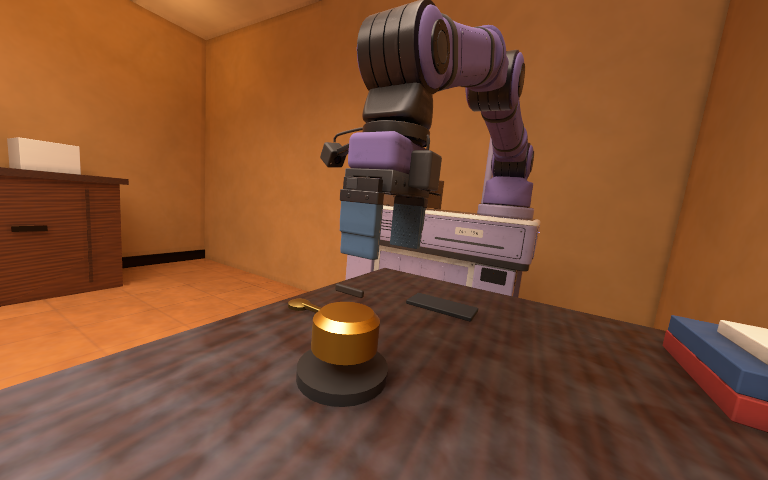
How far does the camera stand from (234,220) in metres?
3.357

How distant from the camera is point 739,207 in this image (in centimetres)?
102.5

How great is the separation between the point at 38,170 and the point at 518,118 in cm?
320.4

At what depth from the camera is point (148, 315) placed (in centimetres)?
201.8

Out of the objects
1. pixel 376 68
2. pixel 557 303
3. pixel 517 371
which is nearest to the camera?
pixel 376 68

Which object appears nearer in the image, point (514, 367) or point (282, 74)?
point (514, 367)

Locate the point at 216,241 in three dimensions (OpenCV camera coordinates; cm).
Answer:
(-213.0, 1.9, 357.4)

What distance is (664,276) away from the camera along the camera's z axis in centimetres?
151.5

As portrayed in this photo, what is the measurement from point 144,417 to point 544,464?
30.9 cm

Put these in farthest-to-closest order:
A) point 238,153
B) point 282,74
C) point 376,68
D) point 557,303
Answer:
1. point 238,153
2. point 282,74
3. point 557,303
4. point 376,68

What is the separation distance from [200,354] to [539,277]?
6.321ft

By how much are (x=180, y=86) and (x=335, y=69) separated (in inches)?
81.28

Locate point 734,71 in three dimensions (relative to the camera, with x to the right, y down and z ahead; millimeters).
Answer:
(1496, -719, 1199)

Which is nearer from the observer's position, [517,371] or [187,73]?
[517,371]

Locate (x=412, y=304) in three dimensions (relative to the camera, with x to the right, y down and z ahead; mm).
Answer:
(52, 118, 516)

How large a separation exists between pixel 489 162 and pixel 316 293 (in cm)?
110.4

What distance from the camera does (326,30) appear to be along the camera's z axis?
8.197 feet

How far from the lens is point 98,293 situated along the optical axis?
90.96 inches

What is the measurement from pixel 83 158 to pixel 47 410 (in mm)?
3647

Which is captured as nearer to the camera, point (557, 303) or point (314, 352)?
point (314, 352)

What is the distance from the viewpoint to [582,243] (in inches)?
66.29

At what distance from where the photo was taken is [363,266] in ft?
3.618

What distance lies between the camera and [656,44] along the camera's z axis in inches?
57.73
